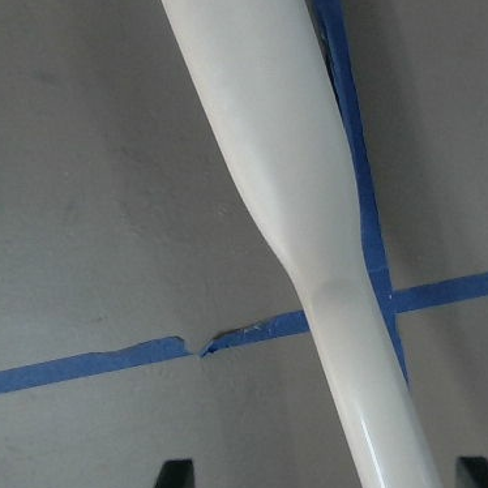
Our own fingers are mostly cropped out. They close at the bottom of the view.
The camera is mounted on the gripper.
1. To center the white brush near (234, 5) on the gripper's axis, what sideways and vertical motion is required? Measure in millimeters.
left 25 mm, then up 129 mm
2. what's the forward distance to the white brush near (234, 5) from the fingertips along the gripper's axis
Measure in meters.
0.022 m
